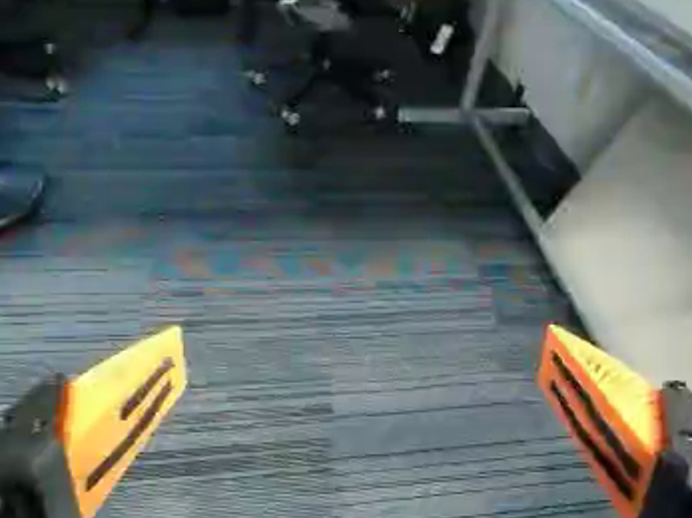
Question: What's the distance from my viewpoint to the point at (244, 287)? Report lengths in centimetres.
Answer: Maybe 124.8 cm.

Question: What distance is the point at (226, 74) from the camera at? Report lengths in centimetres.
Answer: The camera is 206.4 cm from the point at (226, 74).

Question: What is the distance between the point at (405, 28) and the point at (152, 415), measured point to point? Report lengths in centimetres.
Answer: Close to 284.7 cm.

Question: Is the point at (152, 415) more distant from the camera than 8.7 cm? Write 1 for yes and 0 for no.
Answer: 1

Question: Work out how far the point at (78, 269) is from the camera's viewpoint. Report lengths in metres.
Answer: Around 1.247 m.

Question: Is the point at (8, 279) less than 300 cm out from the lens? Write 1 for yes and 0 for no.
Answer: 1

